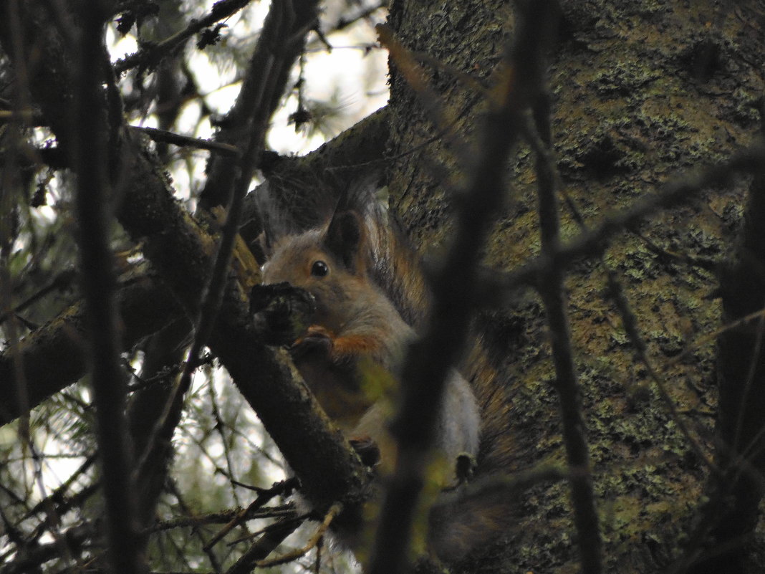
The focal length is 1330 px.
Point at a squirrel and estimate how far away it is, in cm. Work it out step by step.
Pixel: (375, 350)
Edges: (321, 227), (483, 539)
Apparent size = √((483 − 321)² + (539 − 227)²) = 352 px
True size ≈ 17.5 cm
Depth = focal length × true size / apparent size = 1330 × 17.5 / 352 = 66.1 cm
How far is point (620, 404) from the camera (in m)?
0.505
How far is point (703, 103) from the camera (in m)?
0.572
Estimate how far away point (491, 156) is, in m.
0.333
